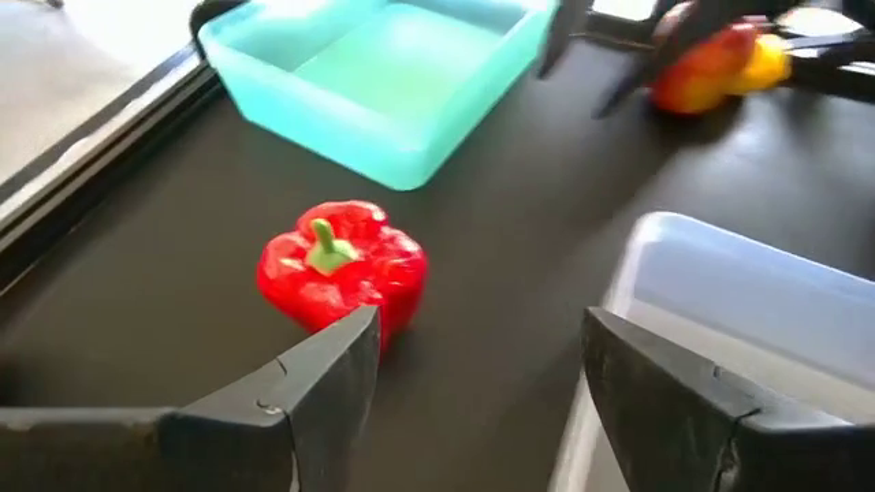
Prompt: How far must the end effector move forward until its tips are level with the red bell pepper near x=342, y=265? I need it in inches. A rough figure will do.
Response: Estimated 3 inches.

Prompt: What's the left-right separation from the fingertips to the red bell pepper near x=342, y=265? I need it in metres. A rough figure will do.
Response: I'd say 0.05 metres left.

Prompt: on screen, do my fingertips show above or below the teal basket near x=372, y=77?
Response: The fingertips appear below the teal basket near x=372, y=77 in the 2D image.

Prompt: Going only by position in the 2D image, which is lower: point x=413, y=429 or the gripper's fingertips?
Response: In the 2D image, point x=413, y=429 appears lower than the gripper's fingertips.

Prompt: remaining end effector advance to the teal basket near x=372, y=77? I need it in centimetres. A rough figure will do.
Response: Approximately 32 centimetres.

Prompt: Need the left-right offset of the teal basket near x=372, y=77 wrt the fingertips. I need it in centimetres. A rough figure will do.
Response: 7 centimetres left.

